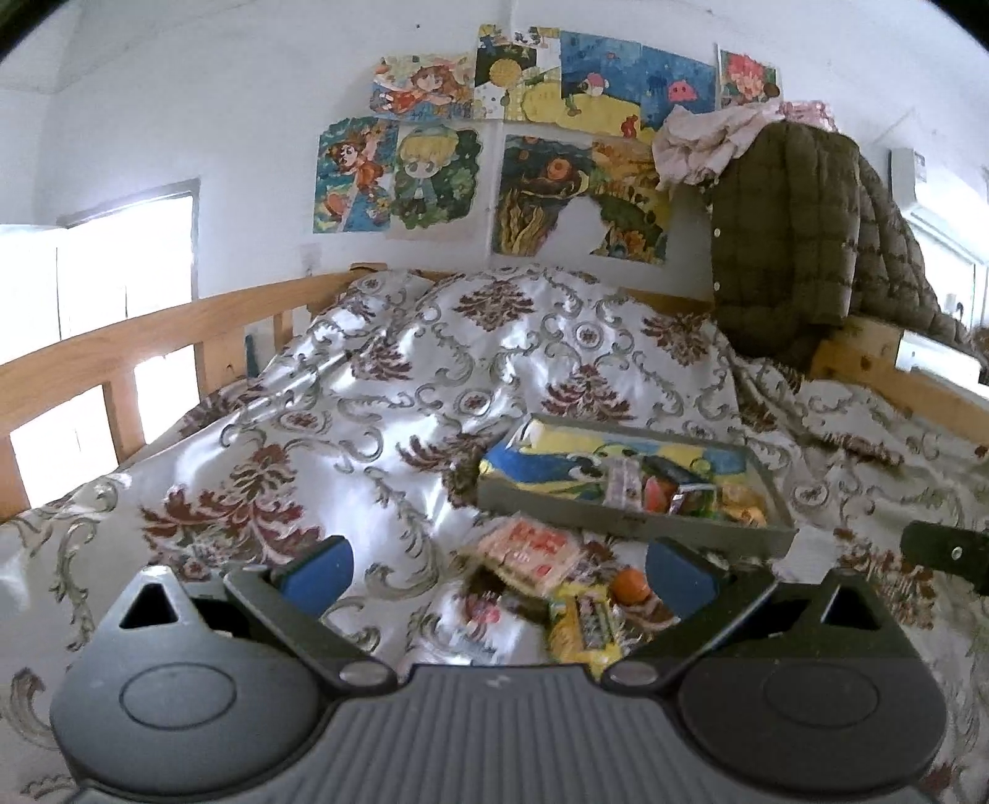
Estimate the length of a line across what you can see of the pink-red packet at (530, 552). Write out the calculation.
Actual span ≈ 7.9 cm
Endpoints: (495, 526), (567, 580)
Span in pixels = √((567 - 495)² + (580 - 526)²) = 90 px
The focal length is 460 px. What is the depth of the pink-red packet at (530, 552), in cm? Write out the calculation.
Distance from the camera = focal length · actual span / span in pixels = 460 · 7.9 / 90 = 40.4 cm
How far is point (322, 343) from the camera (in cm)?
72.7
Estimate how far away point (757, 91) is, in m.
1.03
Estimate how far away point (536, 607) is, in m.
0.34
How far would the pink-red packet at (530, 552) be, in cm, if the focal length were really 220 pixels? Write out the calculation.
Distance from the camera = focal length · actual span / span in pixels = 220 · 7.9 / 90 = 19.3 cm
